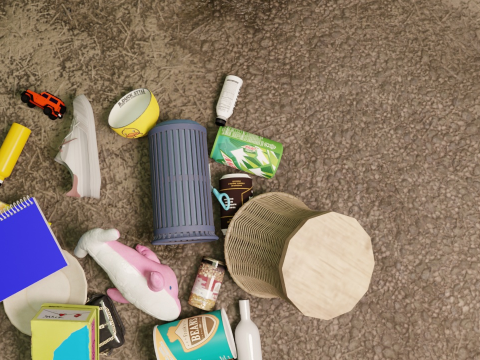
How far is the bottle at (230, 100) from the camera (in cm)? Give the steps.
Endpoints: (236, 76), (219, 125)
Actual span ≈ 12.0 cm
Apparent span = √((236 − 219)² + (125 − 76)²) = 52 px
Focal length ≈ 460 px
Depth = focal length × actual span / apparent span = 460 × 12.0 / 52 = 106.2 cm
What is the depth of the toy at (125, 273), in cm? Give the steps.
Endpoints: (75, 247), (180, 308)
Actual span ≈ 25.4 cm
Apparent span = √((180 − 75)² + (308 − 247)²) = 121 px
Depth = focal length × actual span / apparent span = 460 × 25.4 / 121 = 96.6 cm
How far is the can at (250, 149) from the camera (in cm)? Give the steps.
Endpoints: (214, 141), (279, 162)
Actual span ≈ 15.1 cm
Apparent span = √((279 − 214)² + (162 − 141)²) = 68 px
Depth = focal length × actual span / apparent span = 460 × 15.1 / 68 = 102.1 cm
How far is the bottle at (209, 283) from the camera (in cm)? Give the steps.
Endpoints: (215, 259), (199, 308)
Actual span ≈ 11.0 cm
Apparent span = √((215 − 199)² + (308 − 259)²) = 52 px
Depth = focal length × actual span / apparent span = 460 × 11.0 / 52 = 97.3 cm
